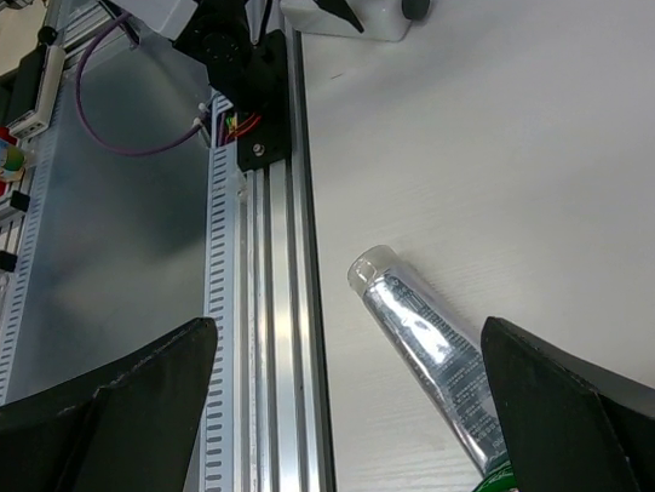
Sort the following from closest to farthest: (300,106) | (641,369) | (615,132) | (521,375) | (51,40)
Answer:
(521,375) < (641,369) < (615,132) < (300,106) < (51,40)

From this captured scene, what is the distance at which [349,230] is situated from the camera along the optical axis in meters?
0.467

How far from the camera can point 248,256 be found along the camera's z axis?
51.7 cm

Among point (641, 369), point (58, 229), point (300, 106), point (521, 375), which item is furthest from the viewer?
point (58, 229)

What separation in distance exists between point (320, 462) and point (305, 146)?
332mm

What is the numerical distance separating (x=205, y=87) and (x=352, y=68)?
0.234 metres

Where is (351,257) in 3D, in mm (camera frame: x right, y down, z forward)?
(24, 11, 454)

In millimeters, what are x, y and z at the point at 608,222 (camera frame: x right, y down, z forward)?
(216, -18, 352)

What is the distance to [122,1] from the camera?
1.463ft

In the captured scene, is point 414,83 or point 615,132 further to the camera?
point 414,83

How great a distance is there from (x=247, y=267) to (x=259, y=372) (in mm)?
116

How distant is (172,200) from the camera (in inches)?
24.25

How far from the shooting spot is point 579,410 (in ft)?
0.270

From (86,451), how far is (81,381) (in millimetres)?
20

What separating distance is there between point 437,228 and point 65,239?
1.813ft

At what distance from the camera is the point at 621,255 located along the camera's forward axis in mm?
339

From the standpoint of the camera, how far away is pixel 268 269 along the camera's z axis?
497 mm

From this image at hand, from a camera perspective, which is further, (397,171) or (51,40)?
(51,40)

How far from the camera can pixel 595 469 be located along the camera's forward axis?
0.251 feet

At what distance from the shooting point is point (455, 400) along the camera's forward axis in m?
0.340

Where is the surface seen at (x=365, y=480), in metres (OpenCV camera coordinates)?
(0.030, 0.187, 0.368)

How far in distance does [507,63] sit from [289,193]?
0.835 ft

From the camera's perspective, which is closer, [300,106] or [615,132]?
[615,132]
